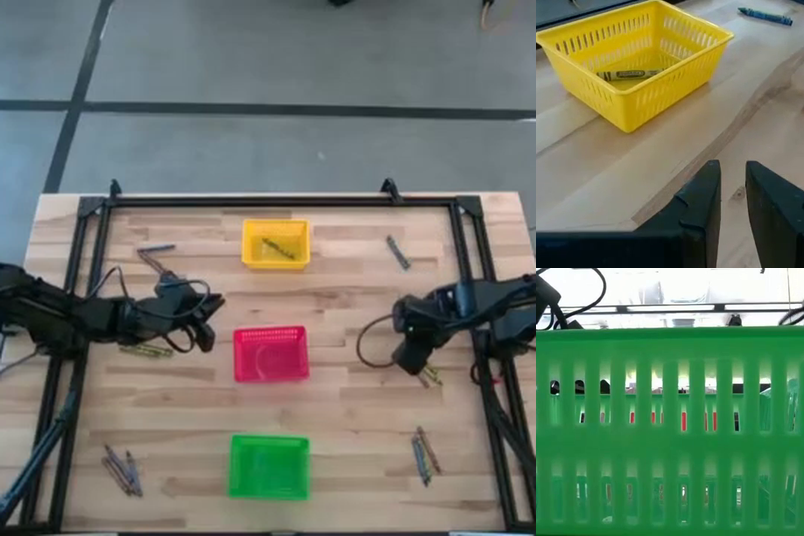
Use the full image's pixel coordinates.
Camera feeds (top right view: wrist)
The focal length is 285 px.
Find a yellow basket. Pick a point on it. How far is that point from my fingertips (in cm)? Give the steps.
Where the fingertips would meet: pixel (734, 173), depth ≈ 11.0 cm
Yellow basket: pixel (636, 55), depth ≈ 32.9 cm
Forward = object depth - fingertip depth = 32.9 - 11.0 = 21.9 cm
Right of the fingertips ≈ -9.4 cm
Down from the fingertips ≈ -9.8 cm
Distance = √(forward² + right² + down²) = √(21.9² + (-9.4)² + (-9.8)²) = 25.8 cm
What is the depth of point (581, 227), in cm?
18.2
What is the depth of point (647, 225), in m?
0.06
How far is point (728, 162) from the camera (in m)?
0.24
